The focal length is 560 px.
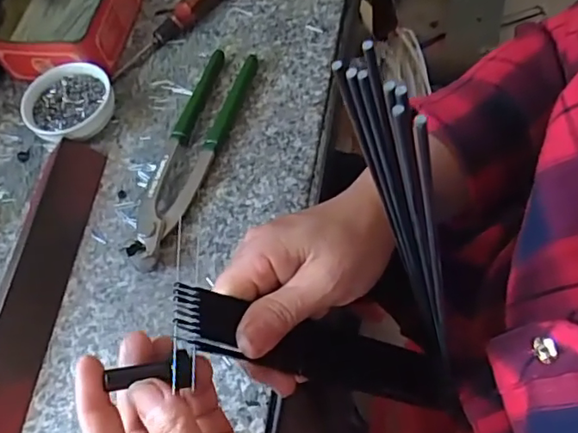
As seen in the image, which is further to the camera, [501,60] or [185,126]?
[185,126]

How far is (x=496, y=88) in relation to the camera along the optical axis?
14.48 inches

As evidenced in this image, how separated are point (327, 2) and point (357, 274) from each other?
30.5 centimetres

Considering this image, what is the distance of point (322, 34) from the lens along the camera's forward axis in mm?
483

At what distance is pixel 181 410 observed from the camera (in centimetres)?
23.7

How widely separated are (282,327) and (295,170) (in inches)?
6.50

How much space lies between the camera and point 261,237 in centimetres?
28.8

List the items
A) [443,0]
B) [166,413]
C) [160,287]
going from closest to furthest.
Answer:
1. [166,413]
2. [160,287]
3. [443,0]

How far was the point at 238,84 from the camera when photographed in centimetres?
46.2

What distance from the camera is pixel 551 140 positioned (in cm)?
26.9

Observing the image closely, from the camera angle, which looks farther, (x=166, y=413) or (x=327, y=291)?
(x=327, y=291)

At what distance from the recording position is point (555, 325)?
0.816ft

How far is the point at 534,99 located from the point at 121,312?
302 mm

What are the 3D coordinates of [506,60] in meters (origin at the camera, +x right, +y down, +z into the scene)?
(0.145, -0.104, 0.379)

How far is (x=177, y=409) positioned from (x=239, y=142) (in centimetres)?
24.5

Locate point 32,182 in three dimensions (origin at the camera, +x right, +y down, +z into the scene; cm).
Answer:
(-20.4, -2.7, 44.2)

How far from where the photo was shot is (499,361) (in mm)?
287

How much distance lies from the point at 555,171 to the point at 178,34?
35.5 centimetres

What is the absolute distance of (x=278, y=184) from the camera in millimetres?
414

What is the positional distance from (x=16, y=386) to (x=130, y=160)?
0.602 ft

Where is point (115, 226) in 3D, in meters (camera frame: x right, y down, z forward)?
(-0.128, 0.008, 0.413)

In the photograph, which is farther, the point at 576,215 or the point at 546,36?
the point at 546,36

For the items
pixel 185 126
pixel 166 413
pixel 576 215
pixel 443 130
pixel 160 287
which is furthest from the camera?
pixel 185 126
